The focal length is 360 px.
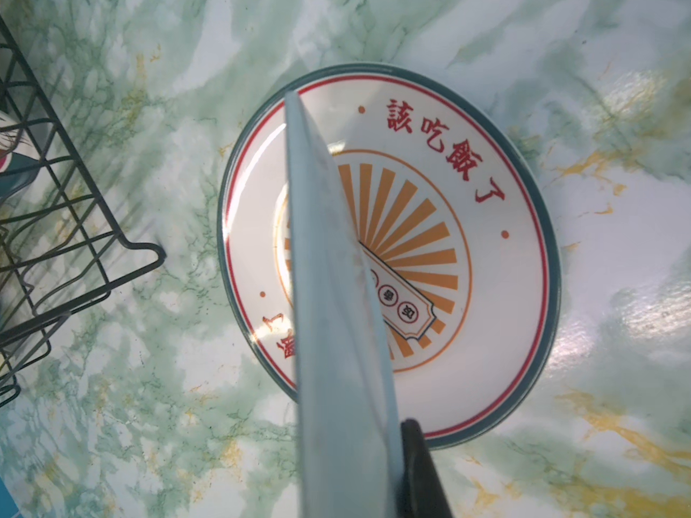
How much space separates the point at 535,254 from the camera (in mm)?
137

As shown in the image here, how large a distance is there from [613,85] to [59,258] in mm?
431

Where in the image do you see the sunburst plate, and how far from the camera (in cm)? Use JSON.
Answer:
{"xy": [443, 235], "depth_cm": 16.2}

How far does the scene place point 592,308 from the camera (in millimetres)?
144

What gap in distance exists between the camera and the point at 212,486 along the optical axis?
0.336m

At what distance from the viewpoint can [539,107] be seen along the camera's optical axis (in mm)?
133

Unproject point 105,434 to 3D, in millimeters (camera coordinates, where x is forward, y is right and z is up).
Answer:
(414, -251, -172)

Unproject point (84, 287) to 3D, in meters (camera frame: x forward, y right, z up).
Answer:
(0.349, -0.234, -0.023)

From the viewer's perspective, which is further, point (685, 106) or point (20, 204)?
point (20, 204)

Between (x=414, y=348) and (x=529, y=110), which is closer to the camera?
(x=529, y=110)

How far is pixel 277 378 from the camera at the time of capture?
0.734ft

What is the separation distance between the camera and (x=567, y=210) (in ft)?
0.455

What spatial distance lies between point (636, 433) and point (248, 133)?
8.69 inches

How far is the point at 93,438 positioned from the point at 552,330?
48.4cm

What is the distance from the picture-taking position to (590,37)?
119mm

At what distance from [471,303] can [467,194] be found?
1.90 inches

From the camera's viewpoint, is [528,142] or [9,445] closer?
[528,142]

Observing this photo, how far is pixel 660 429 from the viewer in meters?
0.145
